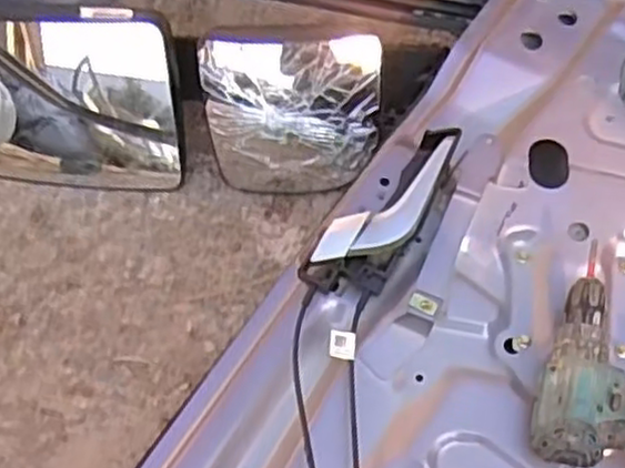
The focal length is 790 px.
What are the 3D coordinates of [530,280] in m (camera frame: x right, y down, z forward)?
(0.202, 0.042, 0.714)

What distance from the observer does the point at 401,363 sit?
2.234 feet

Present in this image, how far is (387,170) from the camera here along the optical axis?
0.81m

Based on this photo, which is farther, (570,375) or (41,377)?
(41,377)

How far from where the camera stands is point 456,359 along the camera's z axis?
0.69m

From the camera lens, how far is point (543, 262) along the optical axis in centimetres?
71.7

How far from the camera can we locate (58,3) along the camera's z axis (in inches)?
47.52

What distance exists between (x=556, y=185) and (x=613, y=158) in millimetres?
72

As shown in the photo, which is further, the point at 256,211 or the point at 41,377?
the point at 256,211

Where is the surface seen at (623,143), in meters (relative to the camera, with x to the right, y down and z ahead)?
(0.311, -0.090, 0.776)

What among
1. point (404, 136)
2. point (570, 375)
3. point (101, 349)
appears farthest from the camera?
point (101, 349)

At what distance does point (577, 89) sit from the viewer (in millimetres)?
804

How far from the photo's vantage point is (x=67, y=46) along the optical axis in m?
1.48

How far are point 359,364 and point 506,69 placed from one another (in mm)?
367

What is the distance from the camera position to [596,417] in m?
0.60

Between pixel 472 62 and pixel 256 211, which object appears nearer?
pixel 472 62

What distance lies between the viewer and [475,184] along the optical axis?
0.74 m

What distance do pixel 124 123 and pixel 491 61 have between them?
0.88 meters

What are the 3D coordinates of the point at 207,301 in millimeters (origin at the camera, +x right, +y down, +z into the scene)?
(-121, 82, 947)

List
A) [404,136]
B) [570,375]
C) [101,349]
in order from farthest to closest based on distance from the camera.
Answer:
[101,349]
[404,136]
[570,375]

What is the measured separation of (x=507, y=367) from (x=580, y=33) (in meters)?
0.39

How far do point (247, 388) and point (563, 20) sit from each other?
517mm

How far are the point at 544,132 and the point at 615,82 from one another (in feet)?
0.34
